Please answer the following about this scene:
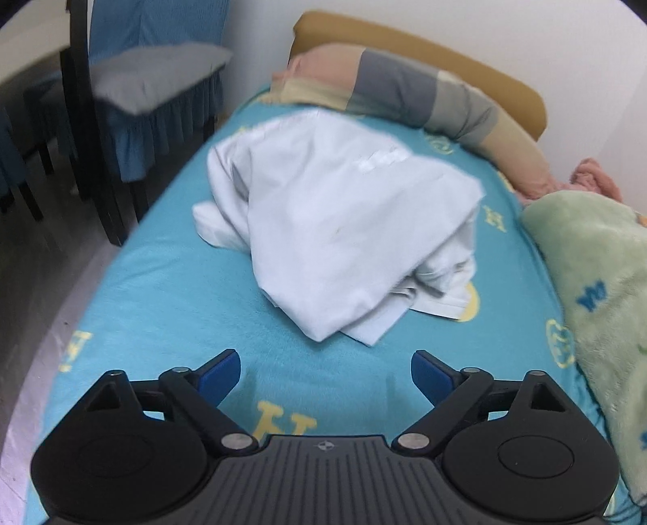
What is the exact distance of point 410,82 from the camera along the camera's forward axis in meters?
0.486

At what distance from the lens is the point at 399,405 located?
8.40 inches

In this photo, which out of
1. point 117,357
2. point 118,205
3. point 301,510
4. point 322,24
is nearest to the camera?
point 301,510

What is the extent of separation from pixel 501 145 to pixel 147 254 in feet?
2.146

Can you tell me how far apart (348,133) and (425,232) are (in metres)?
0.106

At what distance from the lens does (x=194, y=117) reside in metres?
0.718

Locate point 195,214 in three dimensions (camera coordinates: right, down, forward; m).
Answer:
(-0.128, -0.065, 0.268)

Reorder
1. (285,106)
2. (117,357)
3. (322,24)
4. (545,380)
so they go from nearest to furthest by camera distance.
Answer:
(545,380), (117,357), (285,106), (322,24)

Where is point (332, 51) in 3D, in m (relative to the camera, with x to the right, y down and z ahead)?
(0.012, -0.481, 0.492)

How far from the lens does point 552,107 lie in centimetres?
71.2

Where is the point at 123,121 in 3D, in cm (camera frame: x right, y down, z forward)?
(-45.5, -35.6, 48.5)

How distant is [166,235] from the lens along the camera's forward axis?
0.271 meters

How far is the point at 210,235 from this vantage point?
0.264 m

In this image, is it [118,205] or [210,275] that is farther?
[118,205]

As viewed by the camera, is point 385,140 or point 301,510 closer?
point 301,510

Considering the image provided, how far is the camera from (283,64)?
2.739ft

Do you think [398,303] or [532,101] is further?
[532,101]

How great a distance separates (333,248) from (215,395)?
4.87 inches

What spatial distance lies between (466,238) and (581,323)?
254mm

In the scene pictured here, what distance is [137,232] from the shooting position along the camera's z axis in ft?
0.935

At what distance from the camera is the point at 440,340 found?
10.15 inches

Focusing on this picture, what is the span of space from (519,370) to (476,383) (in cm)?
24.2
